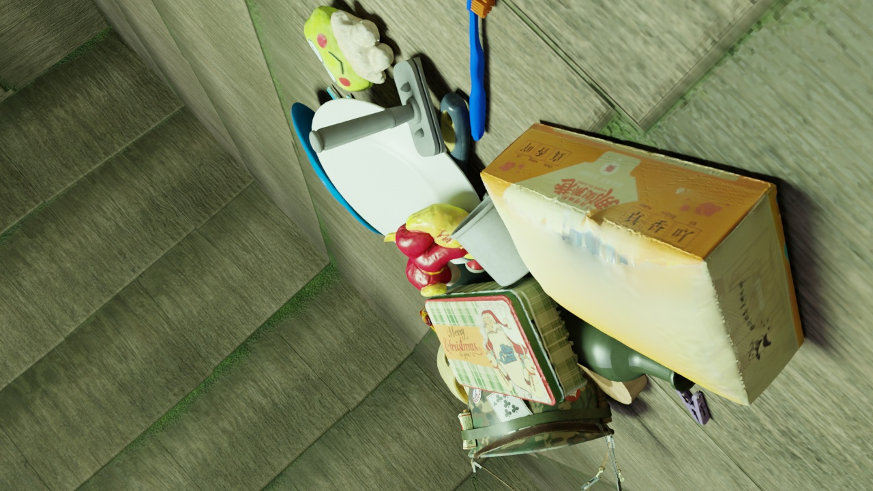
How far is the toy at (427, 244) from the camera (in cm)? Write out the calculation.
Edge pixels: (400, 250), (467, 212)
Real size ≈ 8.2 cm
Size in pixels = √((467 - 400)² + (250 - 212)²) = 77 px
Focal length ≈ 630 px
Distance from the camera = focal length × real size / size in pixels = 630 × 8.2 / 77 = 67.1 cm
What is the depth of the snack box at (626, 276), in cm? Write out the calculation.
Edge pixels: (483, 170), (803, 341)
Real size ≈ 25.0 cm
Size in pixels = √((803 - 483)² + (341 - 170)²) = 363 px
Distance from the camera = focal length × real size / size in pixels = 630 × 25.0 / 363 = 43.4 cm
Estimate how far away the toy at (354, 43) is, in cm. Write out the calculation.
Edge pixels: (322, 5), (374, 84)
Real size ≈ 9.3 cm
Size in pixels = √((374 - 322)² + (84 - 5)²) = 95 px
Distance from the camera = focal length × real size / size in pixels = 630 × 9.3 / 95 = 61.7 cm
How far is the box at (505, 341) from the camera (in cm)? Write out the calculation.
Edge pixels: (495, 282), (547, 404)
Real size ≈ 13.8 cm
Size in pixels = √((547 - 495)² + (404 - 282)²) = 133 px
Distance from the camera = focal length × real size / size in pixels = 630 × 13.8 / 133 = 65.4 cm
